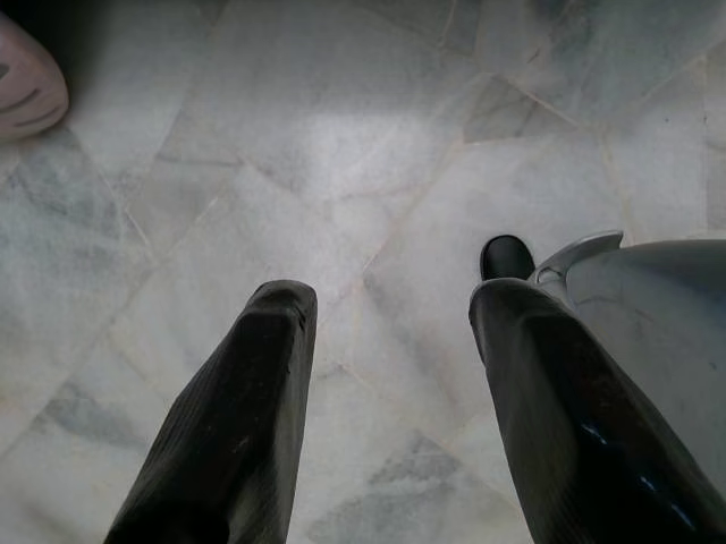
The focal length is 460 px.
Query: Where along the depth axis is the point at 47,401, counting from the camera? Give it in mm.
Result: 765 millimeters
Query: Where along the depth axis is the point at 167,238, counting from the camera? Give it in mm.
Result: 708 millimeters
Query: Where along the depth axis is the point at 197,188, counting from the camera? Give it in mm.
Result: 696 millimeters
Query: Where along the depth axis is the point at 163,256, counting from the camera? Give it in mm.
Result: 710 millimeters
